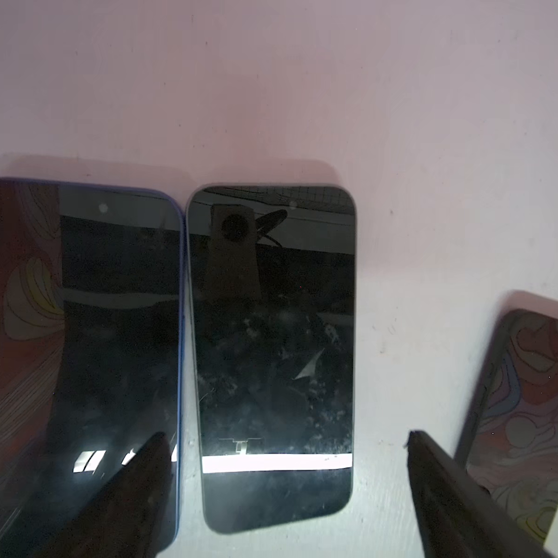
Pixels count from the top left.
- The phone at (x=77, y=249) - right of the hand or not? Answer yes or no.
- no
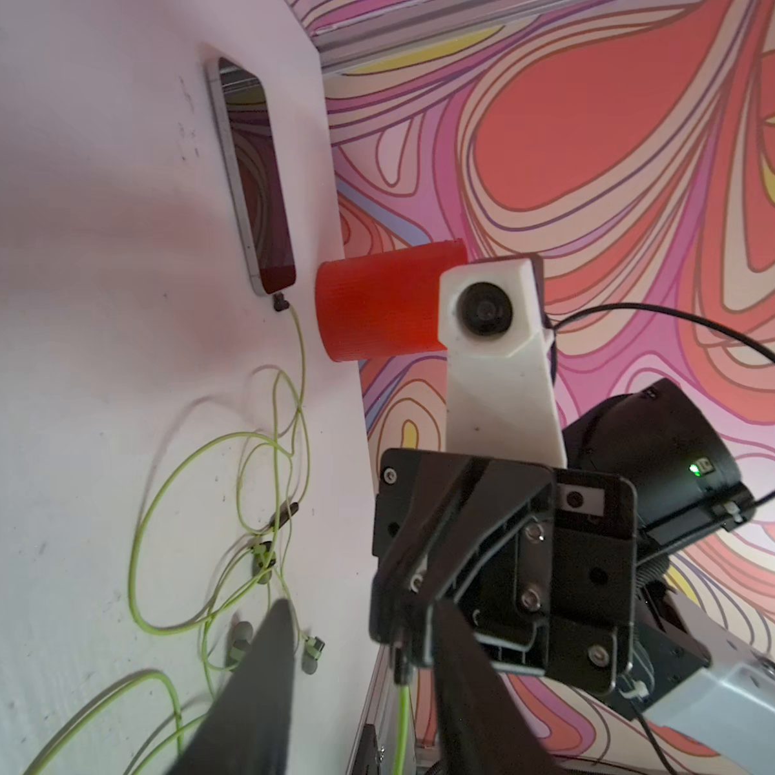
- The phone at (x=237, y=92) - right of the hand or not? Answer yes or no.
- no
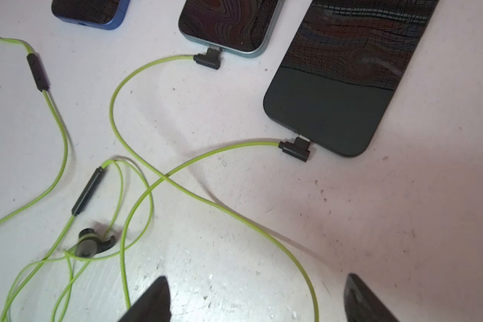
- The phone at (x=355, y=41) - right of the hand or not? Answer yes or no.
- yes
